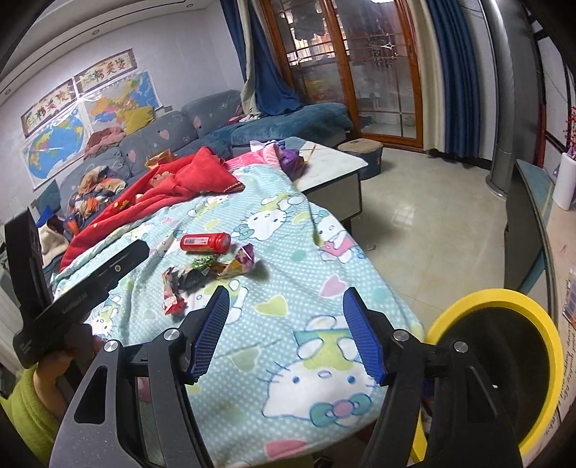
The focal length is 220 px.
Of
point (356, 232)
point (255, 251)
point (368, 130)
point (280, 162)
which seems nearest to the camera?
point (255, 251)

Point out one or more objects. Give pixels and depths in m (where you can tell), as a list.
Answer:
- sofa [216,126]: 2.586 m
- tiled floor [432,222]: 1.049 m
- container [205,243]: 0.332 m
- white low table [326,169]: 0.837 m
- yellow-rimmed bin [504,360]
- TV console [529,230]

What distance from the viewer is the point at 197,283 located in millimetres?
300

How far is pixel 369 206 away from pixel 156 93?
3.013m

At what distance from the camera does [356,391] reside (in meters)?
0.144

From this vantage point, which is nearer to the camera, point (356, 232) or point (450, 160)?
point (356, 232)

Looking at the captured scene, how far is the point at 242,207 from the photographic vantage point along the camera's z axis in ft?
1.447

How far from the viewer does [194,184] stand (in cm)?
53.1

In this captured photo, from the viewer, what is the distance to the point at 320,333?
0.195m

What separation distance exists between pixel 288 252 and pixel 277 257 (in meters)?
0.018

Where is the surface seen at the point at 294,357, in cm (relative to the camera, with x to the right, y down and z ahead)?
(0.8, 11.3, 18.4)

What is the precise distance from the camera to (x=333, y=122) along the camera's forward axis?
1935 millimetres

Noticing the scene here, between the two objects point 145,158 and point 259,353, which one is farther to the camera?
point 145,158

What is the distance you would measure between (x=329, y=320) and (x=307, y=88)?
9.473 ft

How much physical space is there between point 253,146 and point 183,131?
2040 millimetres

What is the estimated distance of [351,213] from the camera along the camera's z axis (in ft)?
3.215

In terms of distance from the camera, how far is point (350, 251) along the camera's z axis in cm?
27.1

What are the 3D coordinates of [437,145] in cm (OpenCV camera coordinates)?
(132.7, -79.8, 148.3)
